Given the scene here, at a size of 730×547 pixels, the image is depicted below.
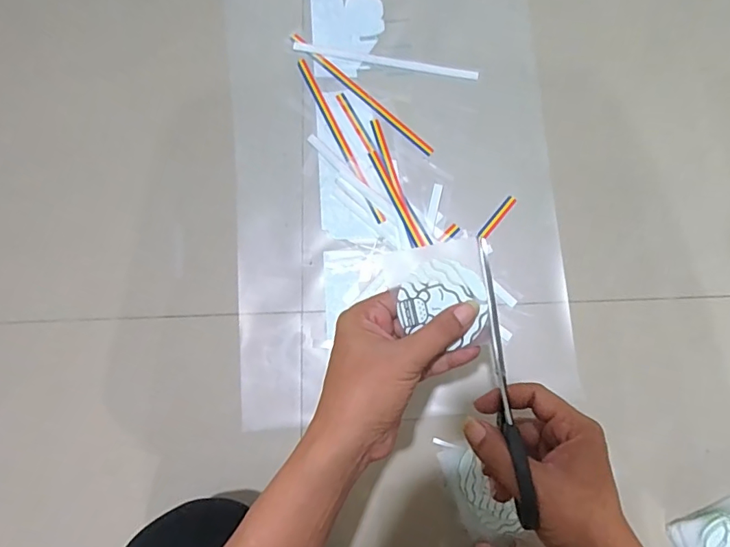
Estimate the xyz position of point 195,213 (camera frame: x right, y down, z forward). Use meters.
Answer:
(-0.194, -0.069, 0.587)

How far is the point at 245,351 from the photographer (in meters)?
0.536

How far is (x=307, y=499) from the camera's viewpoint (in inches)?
12.44

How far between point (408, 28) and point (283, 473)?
1.693 feet

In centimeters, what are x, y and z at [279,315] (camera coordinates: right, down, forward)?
(-9.1, 4.6, 54.3)

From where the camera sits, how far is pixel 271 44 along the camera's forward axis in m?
0.602

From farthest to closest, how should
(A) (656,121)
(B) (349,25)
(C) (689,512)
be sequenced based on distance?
1. (B) (349,25)
2. (A) (656,121)
3. (C) (689,512)

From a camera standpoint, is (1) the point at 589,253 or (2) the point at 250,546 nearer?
(2) the point at 250,546

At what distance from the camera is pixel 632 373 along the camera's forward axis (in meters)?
0.500

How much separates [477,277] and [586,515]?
175mm

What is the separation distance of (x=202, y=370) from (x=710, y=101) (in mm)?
646

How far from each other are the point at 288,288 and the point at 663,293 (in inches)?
16.00

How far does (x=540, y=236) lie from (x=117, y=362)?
0.481m

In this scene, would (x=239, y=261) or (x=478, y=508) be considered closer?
(x=478, y=508)

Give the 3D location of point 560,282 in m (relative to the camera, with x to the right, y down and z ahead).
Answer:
(0.210, 0.009, 0.511)

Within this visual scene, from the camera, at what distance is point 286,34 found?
0.601 meters

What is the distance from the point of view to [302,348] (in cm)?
53.7

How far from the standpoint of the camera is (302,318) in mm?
542

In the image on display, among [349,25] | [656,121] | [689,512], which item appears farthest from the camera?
[349,25]

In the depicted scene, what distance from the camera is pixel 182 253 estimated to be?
586mm

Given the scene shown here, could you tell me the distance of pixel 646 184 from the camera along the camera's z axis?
1.723 ft

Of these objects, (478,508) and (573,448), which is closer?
(573,448)

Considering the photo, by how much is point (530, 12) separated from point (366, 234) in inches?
13.13
